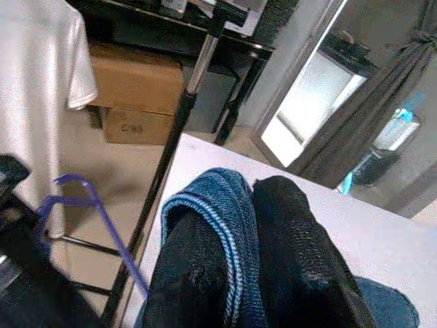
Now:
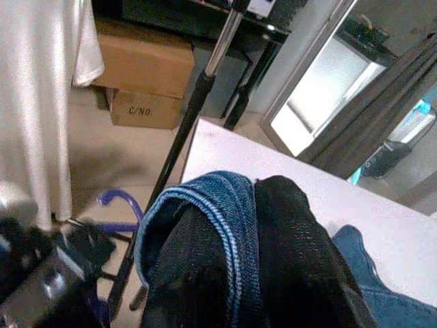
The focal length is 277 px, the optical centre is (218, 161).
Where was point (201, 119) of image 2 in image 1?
[184, 134]
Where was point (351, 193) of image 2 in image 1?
[329, 198]
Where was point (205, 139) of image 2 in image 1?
[188, 152]
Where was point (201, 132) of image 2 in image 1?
[184, 146]
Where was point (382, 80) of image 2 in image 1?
[363, 92]
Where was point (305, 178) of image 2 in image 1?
hidden
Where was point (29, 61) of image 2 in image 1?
[22, 85]
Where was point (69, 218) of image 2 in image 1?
[63, 235]
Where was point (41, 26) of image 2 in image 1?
[34, 53]
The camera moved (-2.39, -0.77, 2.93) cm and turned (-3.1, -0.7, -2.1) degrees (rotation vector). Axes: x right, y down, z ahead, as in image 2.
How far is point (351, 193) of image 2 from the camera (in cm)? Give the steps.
Match in image 1: (329, 198)
Lens distortion: small
With the camera's turn undone = (329, 198) rotated by (3.1, 0.7, 2.1) degrees = (331, 187)
Disparity in x = 331 - 351 = -20 px
Pixels from centre = 331 - 218 = 113 px
Depth = (focal length * move right - pixels from centre * move ahead) / disparity = (277 * (-2.39) - 113 * 2.93) / (-20) = (-662.03 - 331.09) / (-20) = -993.12 / (-20) = 49.7 cm
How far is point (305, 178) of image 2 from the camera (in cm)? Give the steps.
Match in image 1: hidden, so can't triangulate
Depth by eye: about 46.3 cm
